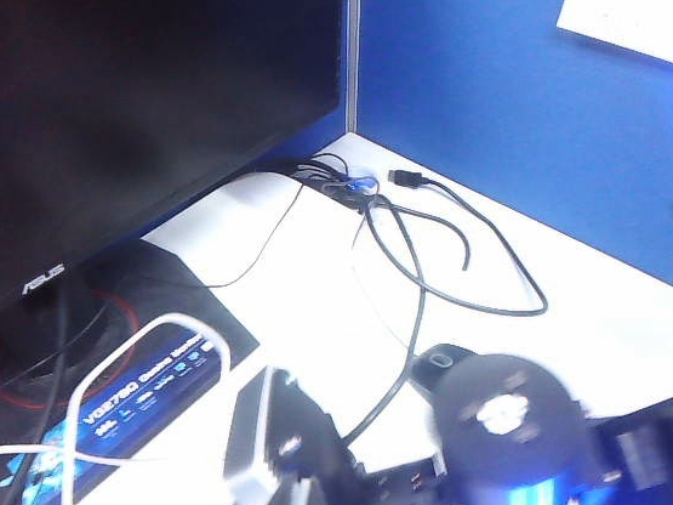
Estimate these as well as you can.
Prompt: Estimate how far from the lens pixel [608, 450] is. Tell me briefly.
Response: About 9.9 inches.

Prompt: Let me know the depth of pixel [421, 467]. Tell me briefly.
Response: Looks like 11.4 inches.

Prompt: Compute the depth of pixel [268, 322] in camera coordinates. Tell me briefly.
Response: That's 20.9 inches.

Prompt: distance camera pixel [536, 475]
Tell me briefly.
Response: Somewhere near 8.3 inches.

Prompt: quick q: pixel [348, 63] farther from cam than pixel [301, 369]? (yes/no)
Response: yes

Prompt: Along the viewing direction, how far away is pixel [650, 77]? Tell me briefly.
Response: That's 20.9 inches.

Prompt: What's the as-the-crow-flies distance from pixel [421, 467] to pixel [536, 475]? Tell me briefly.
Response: Approximately 3.6 inches.

